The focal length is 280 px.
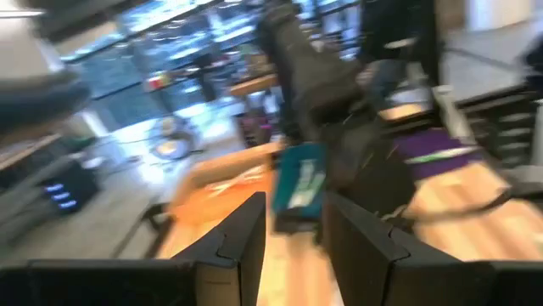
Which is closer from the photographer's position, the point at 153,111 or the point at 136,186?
the point at 136,186

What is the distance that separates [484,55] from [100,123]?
227.68 inches

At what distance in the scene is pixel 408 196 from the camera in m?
0.27

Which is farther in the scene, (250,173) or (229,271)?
(250,173)

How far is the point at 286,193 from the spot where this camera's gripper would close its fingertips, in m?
0.54

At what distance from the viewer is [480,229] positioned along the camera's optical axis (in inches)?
16.58

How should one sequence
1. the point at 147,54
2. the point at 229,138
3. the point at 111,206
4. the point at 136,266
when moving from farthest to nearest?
the point at 147,54 → the point at 229,138 → the point at 111,206 → the point at 136,266

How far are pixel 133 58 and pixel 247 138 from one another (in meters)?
2.96

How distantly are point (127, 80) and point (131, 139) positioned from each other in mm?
1009

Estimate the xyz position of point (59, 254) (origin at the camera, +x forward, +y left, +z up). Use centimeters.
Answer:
(247.7, 194.6, -90.0)

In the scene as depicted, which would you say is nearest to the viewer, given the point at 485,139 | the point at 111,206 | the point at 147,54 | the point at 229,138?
the point at 485,139

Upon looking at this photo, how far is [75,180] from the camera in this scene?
127.10 inches

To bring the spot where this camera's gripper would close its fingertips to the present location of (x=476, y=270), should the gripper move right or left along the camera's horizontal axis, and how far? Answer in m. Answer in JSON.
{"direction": "right", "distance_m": 0.018}

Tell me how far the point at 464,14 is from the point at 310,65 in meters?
5.16

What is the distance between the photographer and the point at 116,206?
3.00 metres

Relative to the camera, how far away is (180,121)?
362.4cm

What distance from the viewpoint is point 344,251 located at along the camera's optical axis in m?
0.08

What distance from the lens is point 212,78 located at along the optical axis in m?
4.41

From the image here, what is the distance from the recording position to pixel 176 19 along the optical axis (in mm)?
4207

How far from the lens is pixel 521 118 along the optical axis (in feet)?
2.19

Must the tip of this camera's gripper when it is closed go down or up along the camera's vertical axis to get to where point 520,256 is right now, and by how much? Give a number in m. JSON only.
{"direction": "down", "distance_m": 0.117}

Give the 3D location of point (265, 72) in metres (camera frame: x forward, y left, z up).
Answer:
(2.141, 0.063, 0.645)

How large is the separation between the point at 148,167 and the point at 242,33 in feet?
7.94

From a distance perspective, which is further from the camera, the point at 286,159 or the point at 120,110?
the point at 120,110

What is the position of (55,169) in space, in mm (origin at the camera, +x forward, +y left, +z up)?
(3154, 2526, -161)

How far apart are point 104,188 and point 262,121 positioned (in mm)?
2558

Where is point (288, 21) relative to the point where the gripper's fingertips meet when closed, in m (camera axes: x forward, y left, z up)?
(0.287, -0.011, 0.213)
